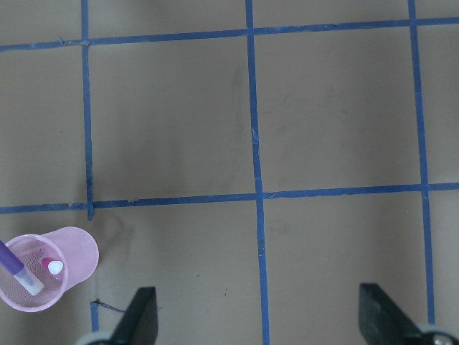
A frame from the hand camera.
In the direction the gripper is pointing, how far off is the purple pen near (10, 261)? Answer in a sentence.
The forward offset of the purple pen near (10, 261) from the gripper's fingertips along the approach axis is 7.5 in.

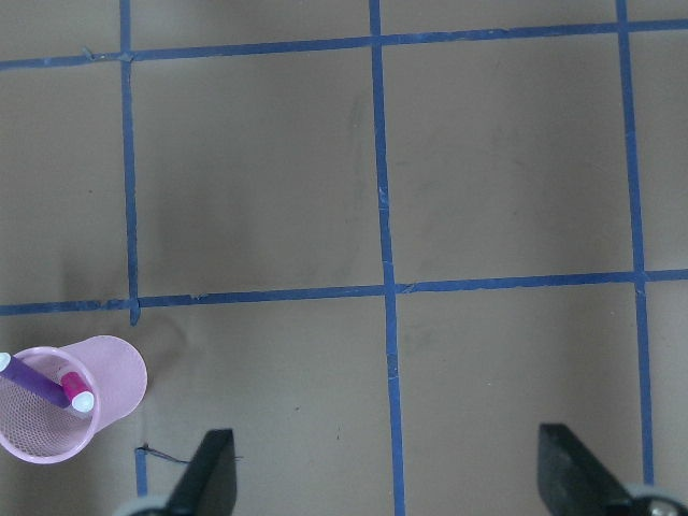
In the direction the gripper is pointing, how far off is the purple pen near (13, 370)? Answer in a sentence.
The forward offset of the purple pen near (13, 370) from the gripper's fingertips along the approach axis is 7.4 in.

